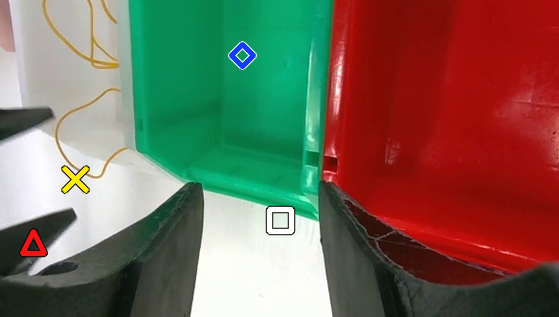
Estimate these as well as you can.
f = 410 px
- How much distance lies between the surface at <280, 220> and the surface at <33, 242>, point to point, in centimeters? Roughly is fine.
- Roughly 17 centimetres in a straight line.
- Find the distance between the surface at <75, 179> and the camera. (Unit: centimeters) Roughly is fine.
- About 42 centimetres.
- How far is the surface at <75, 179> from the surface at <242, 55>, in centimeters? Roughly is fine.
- roughly 25 centimetres
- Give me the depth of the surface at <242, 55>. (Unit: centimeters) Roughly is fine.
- The surface at <242, 55> sits about 29 centimetres away.
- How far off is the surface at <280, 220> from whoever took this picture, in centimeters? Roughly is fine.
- 31 centimetres from the camera.
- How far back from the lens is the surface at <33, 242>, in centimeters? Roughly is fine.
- The camera is 27 centimetres from the surface at <33, 242>.
